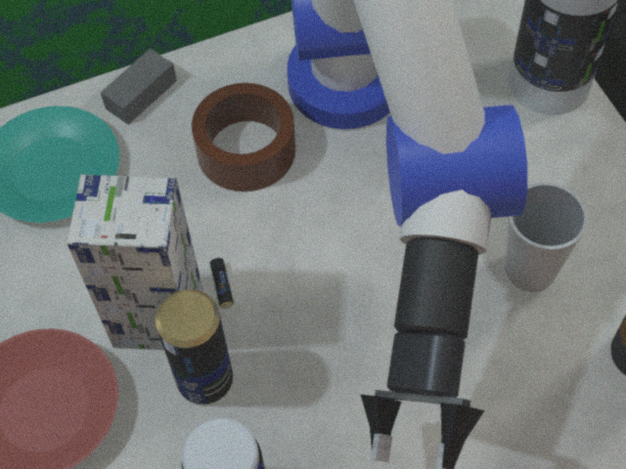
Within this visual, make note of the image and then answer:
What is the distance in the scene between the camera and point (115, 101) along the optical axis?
3.678ft

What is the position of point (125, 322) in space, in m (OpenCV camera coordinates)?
(-0.169, 0.080, 0.958)

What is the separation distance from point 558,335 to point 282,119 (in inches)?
13.65

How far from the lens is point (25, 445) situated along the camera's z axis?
957 mm

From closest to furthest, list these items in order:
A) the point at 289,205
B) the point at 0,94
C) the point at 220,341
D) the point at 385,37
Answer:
the point at 385,37, the point at 220,341, the point at 289,205, the point at 0,94

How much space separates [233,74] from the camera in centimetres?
117.4

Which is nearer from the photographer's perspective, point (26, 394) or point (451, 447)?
point (451, 447)

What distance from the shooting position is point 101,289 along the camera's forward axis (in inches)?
35.58

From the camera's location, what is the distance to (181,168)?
111.1 cm

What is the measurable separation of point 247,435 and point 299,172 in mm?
355

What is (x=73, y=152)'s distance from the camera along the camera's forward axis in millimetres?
1120

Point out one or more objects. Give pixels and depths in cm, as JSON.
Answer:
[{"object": "can", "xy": [195, 346], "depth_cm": 86.5}]

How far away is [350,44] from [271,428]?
14.74 inches

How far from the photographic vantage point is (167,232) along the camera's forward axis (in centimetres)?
84.1

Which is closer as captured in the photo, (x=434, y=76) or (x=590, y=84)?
(x=434, y=76)

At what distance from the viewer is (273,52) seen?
3.900 feet

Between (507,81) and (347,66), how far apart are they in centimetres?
19.4

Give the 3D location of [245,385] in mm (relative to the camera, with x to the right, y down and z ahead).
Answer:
(-63, 140, 985)
